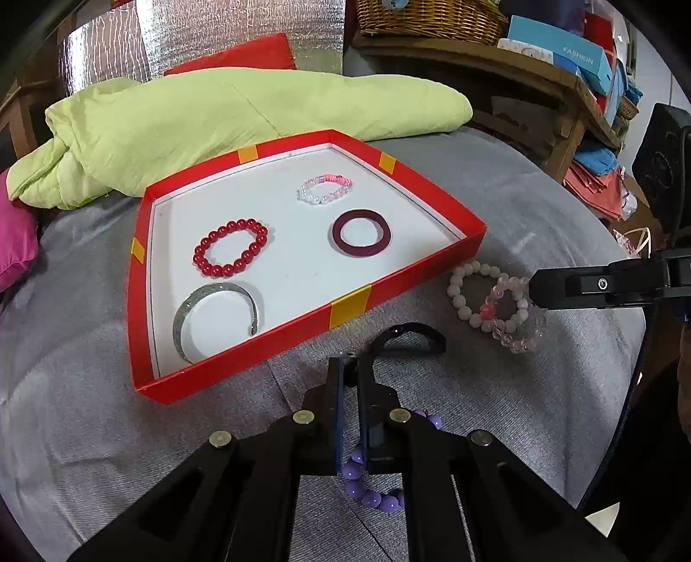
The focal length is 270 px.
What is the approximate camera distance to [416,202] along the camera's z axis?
240 mm

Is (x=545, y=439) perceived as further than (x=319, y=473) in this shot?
Yes

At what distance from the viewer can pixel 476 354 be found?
0.494ft

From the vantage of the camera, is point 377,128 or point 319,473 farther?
point 377,128

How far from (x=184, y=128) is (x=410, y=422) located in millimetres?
382

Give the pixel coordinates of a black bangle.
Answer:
[414,333]

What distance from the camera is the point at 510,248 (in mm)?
215

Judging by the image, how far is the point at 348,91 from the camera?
12.73 inches

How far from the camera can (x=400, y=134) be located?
0.385 m

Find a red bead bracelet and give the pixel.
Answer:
(230,247)

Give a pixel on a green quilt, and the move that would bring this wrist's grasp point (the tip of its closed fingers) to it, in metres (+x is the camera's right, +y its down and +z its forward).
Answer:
[225,116], offset (-0.158, -0.273, 0.134)

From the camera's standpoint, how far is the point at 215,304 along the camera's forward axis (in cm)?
16.9

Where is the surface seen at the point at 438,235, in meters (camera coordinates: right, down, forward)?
(0.080, -0.053, 0.213)

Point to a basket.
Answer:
(432, 17)

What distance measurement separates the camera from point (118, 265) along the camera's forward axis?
0.199m

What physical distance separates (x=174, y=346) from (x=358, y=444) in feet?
0.428

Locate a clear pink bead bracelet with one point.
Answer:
(513,320)

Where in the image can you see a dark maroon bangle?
(360, 233)

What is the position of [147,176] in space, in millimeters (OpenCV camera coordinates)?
(-260, -159, 251)

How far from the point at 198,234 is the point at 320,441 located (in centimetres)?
21.9

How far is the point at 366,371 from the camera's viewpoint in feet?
0.356

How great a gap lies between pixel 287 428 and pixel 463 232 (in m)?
0.202

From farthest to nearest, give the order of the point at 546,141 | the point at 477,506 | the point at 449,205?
the point at 546,141
the point at 449,205
the point at 477,506
